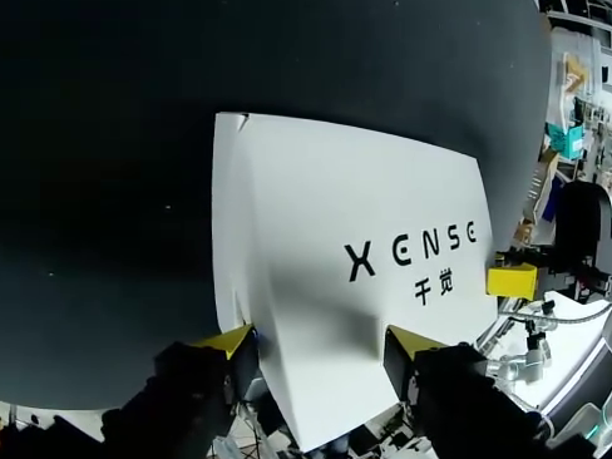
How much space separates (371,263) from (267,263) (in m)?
0.054

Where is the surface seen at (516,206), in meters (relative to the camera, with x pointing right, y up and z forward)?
(0.456, 0.053, 0.444)

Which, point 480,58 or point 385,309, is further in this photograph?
point 480,58

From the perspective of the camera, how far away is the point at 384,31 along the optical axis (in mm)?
142

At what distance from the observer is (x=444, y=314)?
160 mm

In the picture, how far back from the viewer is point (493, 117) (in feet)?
0.844

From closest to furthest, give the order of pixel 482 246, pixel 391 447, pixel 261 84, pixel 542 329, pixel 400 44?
pixel 261 84
pixel 400 44
pixel 482 246
pixel 542 329
pixel 391 447

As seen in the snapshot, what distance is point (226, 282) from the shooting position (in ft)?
0.473

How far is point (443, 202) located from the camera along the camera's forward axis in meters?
0.168

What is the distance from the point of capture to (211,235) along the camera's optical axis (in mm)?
148

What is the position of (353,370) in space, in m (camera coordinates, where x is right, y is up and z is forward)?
(0.023, -0.071, 0.117)

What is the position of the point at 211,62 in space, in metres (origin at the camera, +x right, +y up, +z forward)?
(-0.049, 0.083, 0.107)

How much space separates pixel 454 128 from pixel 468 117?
0.033 metres

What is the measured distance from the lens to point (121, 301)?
13.0cm

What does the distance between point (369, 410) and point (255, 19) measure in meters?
0.223

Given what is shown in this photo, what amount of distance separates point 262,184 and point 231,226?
0.033 meters

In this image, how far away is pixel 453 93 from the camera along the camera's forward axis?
0.659 ft

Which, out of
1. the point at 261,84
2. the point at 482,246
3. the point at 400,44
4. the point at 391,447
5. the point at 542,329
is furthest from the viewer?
the point at 391,447

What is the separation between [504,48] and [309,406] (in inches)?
17.49

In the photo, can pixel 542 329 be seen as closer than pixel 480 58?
No

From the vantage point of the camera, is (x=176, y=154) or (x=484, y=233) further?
(x=484, y=233)

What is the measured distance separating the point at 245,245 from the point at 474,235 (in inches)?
7.24

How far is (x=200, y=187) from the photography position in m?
0.133
